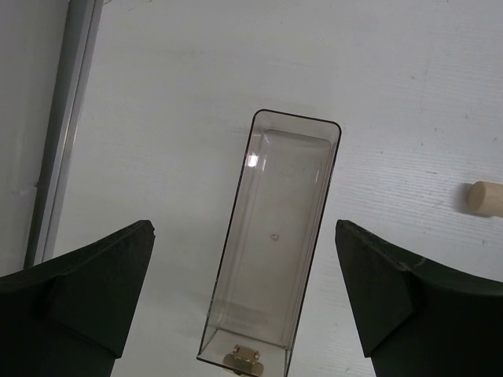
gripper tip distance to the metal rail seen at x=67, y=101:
15.9 in.
